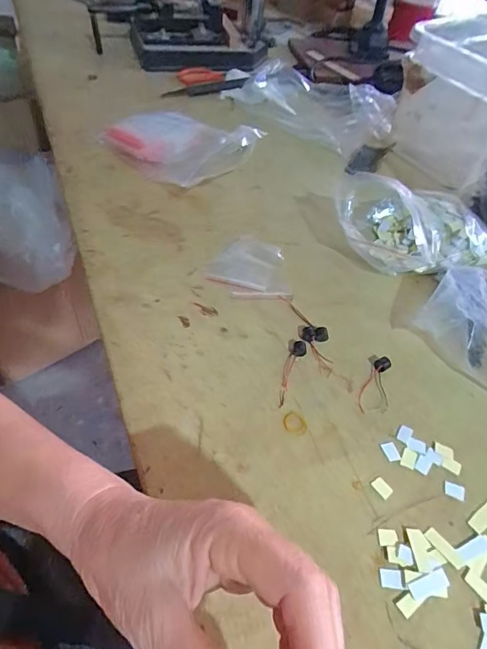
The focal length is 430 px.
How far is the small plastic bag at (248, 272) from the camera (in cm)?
45.1
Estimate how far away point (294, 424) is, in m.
0.337
